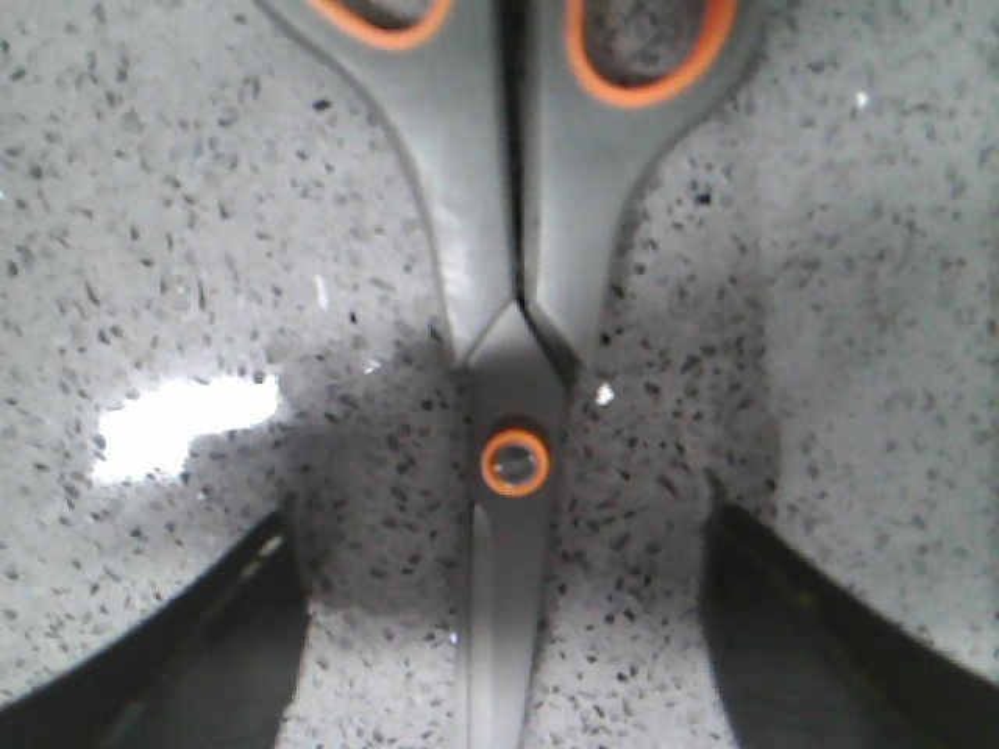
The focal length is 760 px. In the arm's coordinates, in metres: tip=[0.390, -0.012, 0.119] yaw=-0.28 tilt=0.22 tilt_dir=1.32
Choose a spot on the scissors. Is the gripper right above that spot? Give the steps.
Scissors: at (522, 202)
Going straight down, the gripper lands at: (509, 555)
Error right in the image ≈ 0.003 m
Error up in the image ≈ 0.055 m
Image right, in the arm's axes = (cos(yaw), sin(yaw)) = (cos(-0.28), sin(-0.28)) = (0.961, -0.276)
Image up, in the arm's axes = (-sin(yaw), cos(yaw)) = (0.276, 0.961)
Move = error right × image right + error up × image up = 0.003 × (0.961, -0.276) + 0.055 × (0.276, 0.961) = (0.018, 0.052) m
Goal = tip + move = (0.390, -0.012) + (0.018, 0.052) = (0.408, 0.040) m
Length of the move = √(0.018² + 0.052²) = 0.055 m
Lined up (within 0.02 m)? 0.055 ≥ 0.02, so no
